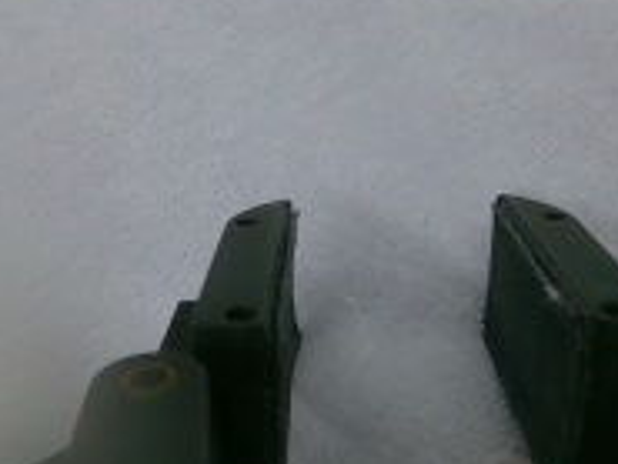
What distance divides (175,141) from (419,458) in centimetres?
9.7

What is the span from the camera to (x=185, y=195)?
0.161m

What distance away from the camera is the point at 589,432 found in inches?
2.93

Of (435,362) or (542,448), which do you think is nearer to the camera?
(542,448)

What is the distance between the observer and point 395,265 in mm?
126

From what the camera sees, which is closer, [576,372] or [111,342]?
[576,372]

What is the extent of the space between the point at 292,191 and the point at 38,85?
83 mm

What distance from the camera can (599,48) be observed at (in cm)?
13.7

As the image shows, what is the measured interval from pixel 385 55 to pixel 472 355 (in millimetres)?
77

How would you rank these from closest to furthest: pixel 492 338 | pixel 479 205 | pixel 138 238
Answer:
pixel 492 338 < pixel 479 205 < pixel 138 238

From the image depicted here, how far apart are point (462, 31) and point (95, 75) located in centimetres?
9.2

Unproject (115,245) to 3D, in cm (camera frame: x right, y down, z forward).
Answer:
(-4.3, 0.3, 16.2)

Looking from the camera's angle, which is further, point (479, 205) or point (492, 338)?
point (479, 205)

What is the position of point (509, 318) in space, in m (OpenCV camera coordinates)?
(0.026, 0.011, 0.094)

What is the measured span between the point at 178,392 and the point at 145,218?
0.320 feet

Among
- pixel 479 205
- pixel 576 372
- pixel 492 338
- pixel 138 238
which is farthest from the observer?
pixel 138 238

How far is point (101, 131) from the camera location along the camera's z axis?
17.7 centimetres

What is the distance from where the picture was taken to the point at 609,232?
0.112 meters

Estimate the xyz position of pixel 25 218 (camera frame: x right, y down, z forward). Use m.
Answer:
(-0.067, -0.003, 0.173)

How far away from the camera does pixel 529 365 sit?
8.7 centimetres

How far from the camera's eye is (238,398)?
77mm

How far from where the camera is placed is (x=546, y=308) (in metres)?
0.080
